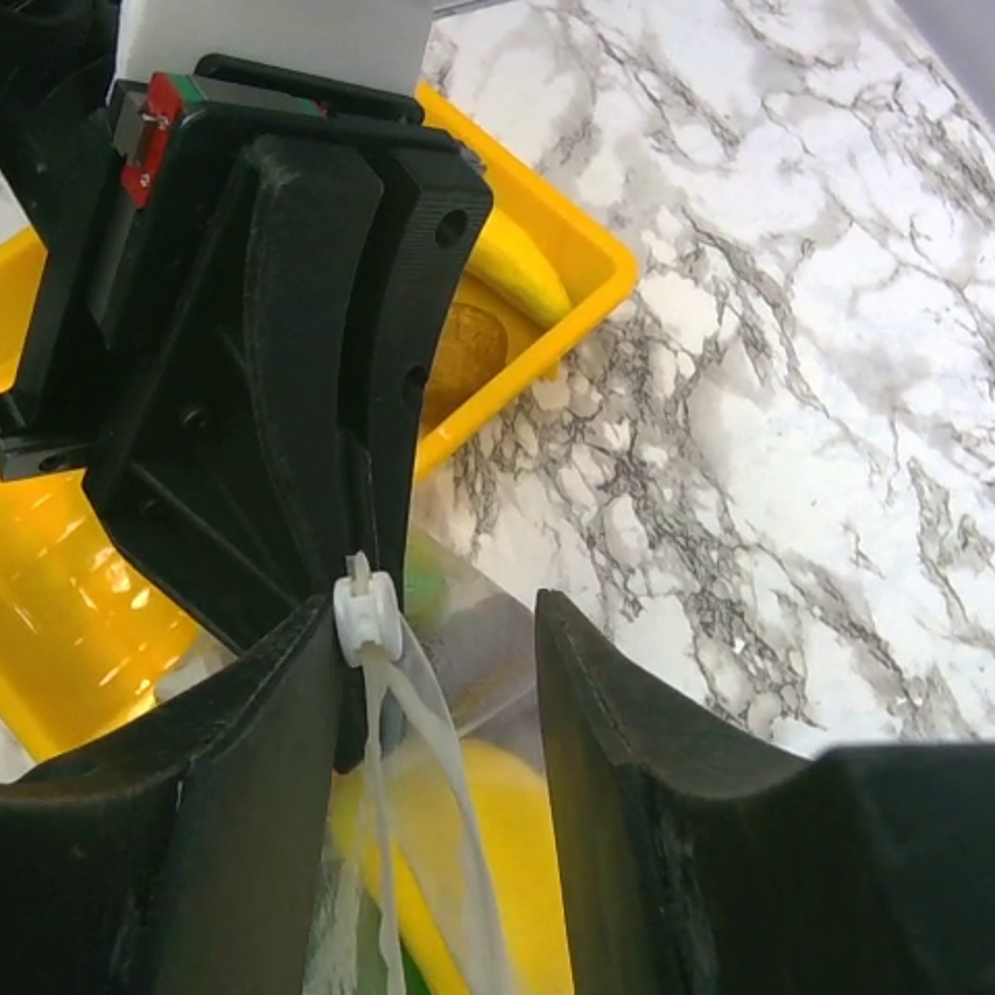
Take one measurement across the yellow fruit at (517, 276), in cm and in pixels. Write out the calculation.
Physical size ≈ 3.1 cm
Opposite edges: (502, 295), (540, 248)
Size in pixels = √((540 - 502)² + (295 - 248)²) = 60 px
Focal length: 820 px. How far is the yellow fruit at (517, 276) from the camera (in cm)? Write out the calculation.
Distance = focal length · physical size / size in pixels = 820 · 3.1 / 60 = 42.4 cm
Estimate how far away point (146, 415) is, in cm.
15.8
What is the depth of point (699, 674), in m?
0.419
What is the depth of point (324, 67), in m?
0.140
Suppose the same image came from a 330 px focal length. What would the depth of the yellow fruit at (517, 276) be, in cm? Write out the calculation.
Distance = focal length · physical size / size in pixels = 330 · 3.1 / 60 = 17.1 cm
